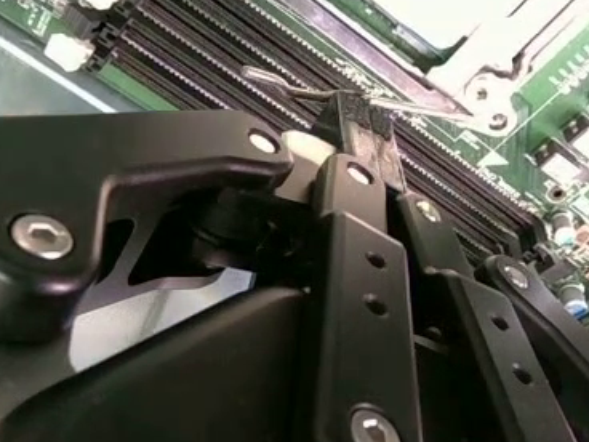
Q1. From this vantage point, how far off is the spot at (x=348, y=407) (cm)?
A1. 6.9

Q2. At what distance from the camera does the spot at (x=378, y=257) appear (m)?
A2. 0.101

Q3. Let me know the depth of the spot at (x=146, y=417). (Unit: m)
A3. 0.065

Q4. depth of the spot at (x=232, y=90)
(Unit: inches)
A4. 7.3

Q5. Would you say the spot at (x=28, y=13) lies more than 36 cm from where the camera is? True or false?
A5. False.

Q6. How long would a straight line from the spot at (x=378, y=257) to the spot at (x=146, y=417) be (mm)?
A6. 48

